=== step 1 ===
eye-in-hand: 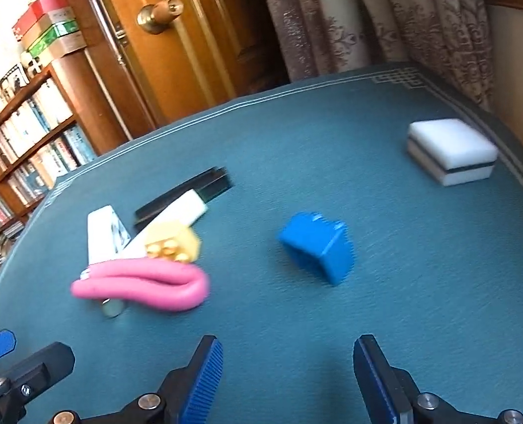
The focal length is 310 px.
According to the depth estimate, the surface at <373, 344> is 10 centimeters from the camera.
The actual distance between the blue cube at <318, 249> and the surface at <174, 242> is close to 10 centimeters.
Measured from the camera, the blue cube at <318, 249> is 15 centimeters away.
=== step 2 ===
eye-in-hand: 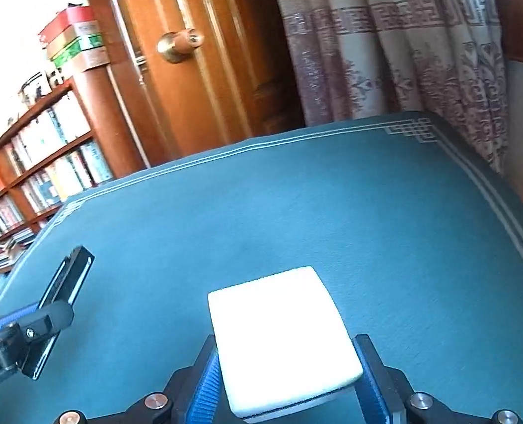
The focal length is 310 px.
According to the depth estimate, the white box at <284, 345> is 10 centimeters from the camera.
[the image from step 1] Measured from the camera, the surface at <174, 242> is 20 centimeters away.
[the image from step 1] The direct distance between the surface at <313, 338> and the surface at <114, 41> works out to 139 centimeters.
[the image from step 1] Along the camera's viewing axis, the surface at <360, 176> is 23 centimeters out.
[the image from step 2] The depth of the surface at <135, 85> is 120 centimeters.
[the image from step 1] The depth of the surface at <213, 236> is 23 centimeters.
